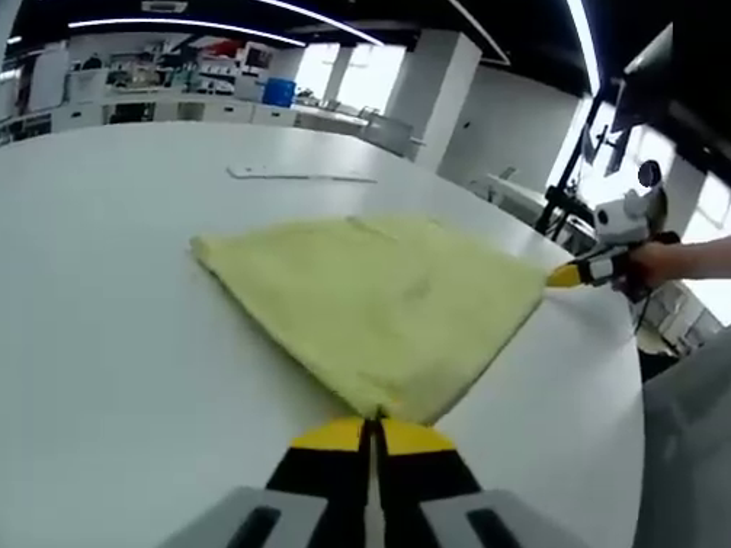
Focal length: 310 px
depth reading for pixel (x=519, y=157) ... 4.17 metres
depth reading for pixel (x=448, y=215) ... 0.54 metres
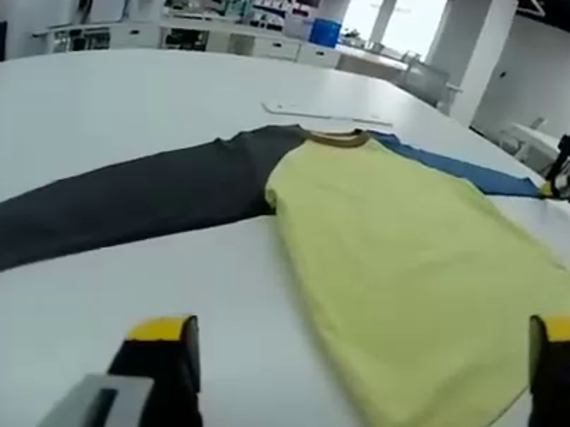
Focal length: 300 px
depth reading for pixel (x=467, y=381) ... 0.15 metres
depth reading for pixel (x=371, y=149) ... 0.45 metres
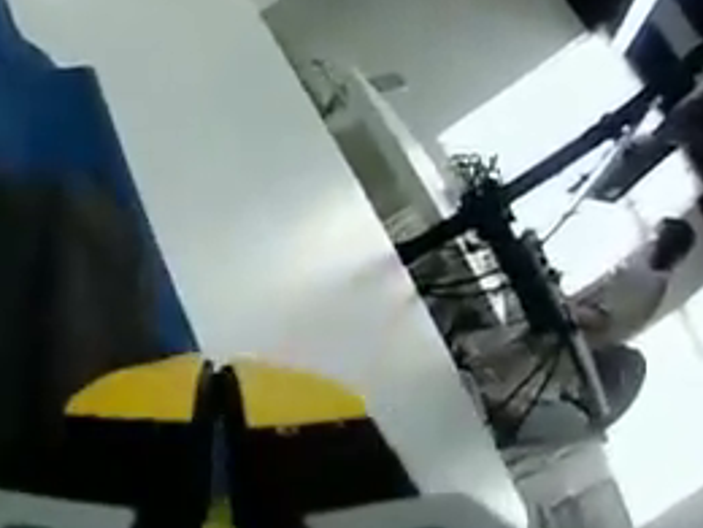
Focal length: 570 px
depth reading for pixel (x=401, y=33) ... 4.56 metres
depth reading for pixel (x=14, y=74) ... 0.14 metres
